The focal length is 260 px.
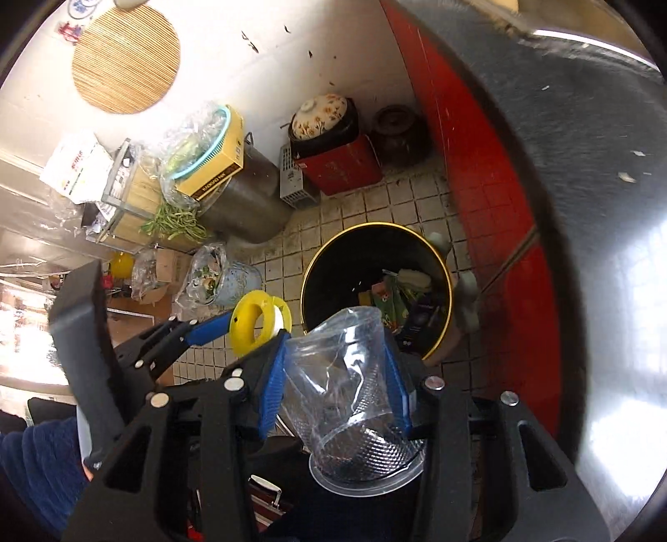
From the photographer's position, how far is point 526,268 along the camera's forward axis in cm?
22.3

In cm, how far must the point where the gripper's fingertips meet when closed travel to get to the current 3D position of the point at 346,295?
45.3

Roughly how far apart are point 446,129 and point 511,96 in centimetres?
46.4

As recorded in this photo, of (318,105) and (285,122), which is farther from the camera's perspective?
(285,122)

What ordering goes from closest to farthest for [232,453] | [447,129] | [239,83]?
1. [232,453]
2. [447,129]
3. [239,83]

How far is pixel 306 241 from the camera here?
1089 mm

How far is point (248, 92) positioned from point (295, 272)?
0.773 m

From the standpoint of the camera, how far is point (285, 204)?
3.556 feet

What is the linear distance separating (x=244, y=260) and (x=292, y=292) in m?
0.346

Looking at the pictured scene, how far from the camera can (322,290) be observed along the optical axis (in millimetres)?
500

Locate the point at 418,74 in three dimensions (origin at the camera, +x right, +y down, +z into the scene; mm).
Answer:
(223, -530, 503)

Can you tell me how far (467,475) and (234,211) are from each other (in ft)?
3.341

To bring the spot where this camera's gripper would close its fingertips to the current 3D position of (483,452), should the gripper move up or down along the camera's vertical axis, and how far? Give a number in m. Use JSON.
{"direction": "down", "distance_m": 0.020}

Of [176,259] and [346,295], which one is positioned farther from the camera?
[176,259]

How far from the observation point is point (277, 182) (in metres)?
1.023

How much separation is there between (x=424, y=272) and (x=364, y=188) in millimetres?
613

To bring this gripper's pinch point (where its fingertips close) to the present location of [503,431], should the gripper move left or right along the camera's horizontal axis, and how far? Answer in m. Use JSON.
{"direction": "right", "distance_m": 0.046}

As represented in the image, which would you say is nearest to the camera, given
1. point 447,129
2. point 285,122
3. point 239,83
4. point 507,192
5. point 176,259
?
point 507,192

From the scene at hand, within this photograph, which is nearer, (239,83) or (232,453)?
(232,453)

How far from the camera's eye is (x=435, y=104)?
0.486 m

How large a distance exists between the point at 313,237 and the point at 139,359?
96.1 centimetres

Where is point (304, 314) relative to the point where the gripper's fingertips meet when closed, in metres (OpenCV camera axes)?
(-0.054, 0.034, 0.318)

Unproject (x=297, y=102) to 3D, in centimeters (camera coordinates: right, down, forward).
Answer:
(-14.5, -67.5, 83.9)

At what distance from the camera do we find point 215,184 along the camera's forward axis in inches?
30.88

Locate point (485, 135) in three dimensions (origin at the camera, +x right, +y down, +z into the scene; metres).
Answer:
(0.182, -0.168, 0.239)

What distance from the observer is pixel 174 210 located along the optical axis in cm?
78.3

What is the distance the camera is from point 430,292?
524 mm
